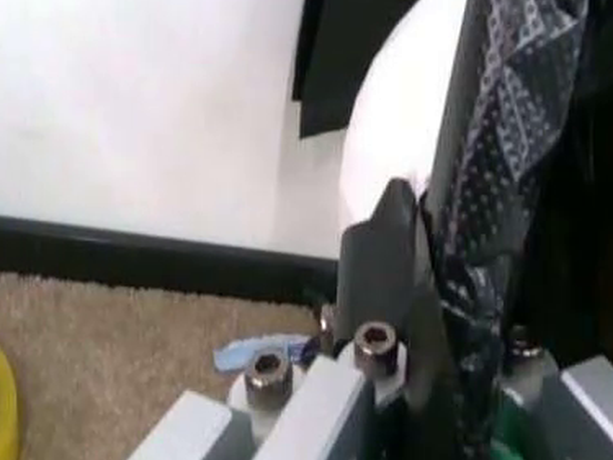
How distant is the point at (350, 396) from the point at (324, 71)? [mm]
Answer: As the crow flies, the point at (324, 71) to the point at (350, 396) is 319 mm.
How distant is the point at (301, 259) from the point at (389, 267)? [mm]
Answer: As the crow flies, the point at (389, 267) to the point at (301, 259) is 445 mm.
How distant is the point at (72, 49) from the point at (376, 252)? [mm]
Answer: As the crow flies, the point at (376, 252) to the point at (72, 49) is 353 mm.
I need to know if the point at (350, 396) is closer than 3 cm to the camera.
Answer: Nope.
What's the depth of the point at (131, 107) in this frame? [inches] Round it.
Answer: The z-distance from the camera to the point at (131, 107) is 17 in.
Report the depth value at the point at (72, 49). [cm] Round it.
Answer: The point at (72, 49) lies at roughly 40 cm from the camera.
